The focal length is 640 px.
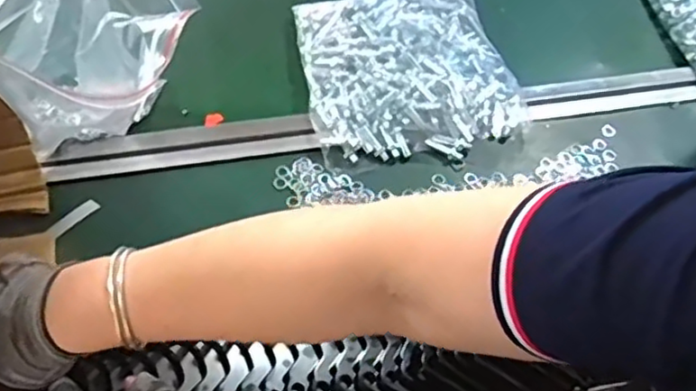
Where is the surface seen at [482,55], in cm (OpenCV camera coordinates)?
(13.6, -13.9, 66.1)

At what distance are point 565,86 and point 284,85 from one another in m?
0.285

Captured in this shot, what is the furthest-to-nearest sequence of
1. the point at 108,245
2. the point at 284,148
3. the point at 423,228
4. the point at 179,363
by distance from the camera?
1. the point at 284,148
2. the point at 108,245
3. the point at 179,363
4. the point at 423,228

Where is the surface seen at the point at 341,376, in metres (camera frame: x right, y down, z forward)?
(-0.005, 0.136, 0.475)

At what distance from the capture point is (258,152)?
1.988 feet

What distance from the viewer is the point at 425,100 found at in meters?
0.614

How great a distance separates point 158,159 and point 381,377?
28.8cm

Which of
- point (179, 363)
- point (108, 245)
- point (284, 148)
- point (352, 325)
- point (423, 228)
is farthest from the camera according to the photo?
point (284, 148)

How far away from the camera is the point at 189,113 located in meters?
0.630

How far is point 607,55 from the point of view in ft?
2.280

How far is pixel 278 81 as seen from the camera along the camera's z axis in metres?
0.663

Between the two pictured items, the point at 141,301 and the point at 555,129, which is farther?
the point at 555,129

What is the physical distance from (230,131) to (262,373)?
24.1 cm

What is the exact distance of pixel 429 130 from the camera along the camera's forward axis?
0.609 metres

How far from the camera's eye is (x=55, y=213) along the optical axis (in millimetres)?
562

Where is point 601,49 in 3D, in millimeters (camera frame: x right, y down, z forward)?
(273, -155, 702)

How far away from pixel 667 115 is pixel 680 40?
0.111 metres

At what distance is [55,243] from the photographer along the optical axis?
0.541 metres

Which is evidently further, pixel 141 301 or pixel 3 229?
pixel 3 229

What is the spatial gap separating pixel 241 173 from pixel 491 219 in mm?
333

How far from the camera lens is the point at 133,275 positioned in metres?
0.366

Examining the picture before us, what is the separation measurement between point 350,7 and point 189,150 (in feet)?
0.723

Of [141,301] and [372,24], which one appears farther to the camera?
[372,24]
